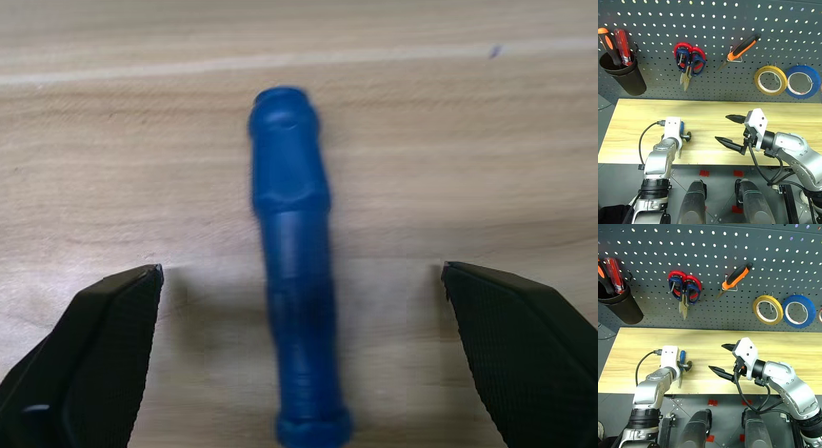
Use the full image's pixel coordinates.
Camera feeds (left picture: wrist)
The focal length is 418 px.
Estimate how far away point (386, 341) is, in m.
0.11
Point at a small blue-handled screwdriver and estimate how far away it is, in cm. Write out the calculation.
Position in the image: (295, 301)
Edge pixels: (266, 291), (333, 285)
Size in the image = sqrt((333 - 266)**2 + (291 - 285)**2) = 67 px
Real size ~ 1.7 cm
Distance = focal length * real size / size in the image = 418 * 1.7 / 67 = 10.6 cm
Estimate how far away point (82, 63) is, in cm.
12.9
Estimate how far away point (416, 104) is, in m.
0.12
